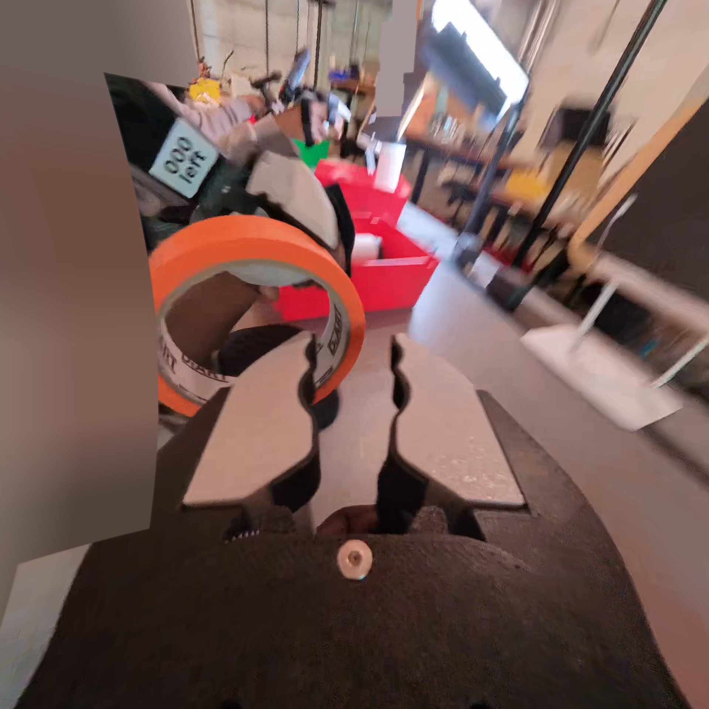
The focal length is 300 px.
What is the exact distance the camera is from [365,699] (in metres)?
0.037

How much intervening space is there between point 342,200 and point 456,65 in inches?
32.07

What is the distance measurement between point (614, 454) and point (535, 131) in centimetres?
602.3

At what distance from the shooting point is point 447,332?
0.543m

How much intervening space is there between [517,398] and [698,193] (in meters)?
0.362

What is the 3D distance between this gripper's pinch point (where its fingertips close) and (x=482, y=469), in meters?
0.088

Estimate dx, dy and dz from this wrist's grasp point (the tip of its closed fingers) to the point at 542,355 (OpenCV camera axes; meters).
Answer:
(0.342, 0.009, 0.396)

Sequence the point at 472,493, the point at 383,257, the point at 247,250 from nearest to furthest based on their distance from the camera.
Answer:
the point at 472,493, the point at 247,250, the point at 383,257

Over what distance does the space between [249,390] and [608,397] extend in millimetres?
594

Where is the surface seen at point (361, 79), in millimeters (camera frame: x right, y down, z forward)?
(85, -3402, 3686)

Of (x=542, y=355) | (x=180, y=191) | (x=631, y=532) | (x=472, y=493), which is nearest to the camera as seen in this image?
(x=472, y=493)

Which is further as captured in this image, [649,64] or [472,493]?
[649,64]

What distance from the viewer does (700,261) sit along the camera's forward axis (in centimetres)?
39.3

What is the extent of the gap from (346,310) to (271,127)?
0.879 metres

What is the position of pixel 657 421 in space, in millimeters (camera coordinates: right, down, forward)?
(478, 106, 470)

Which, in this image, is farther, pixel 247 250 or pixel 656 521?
pixel 656 521

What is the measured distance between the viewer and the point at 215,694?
0.122 ft

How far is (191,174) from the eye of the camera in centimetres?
20.5

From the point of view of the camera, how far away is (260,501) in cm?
6.3

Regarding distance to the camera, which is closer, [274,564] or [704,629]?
[274,564]

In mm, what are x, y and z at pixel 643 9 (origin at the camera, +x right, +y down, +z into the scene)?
(3322, -3966, 3415)

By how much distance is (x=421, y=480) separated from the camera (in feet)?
0.219

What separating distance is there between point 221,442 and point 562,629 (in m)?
0.073

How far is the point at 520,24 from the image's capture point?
4389mm

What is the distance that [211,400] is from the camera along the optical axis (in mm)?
88

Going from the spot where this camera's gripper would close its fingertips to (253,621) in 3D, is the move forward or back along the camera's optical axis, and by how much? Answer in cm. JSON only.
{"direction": "back", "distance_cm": 10.2}

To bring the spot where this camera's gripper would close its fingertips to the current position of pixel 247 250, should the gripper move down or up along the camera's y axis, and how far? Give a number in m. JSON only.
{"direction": "up", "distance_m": 0.027}
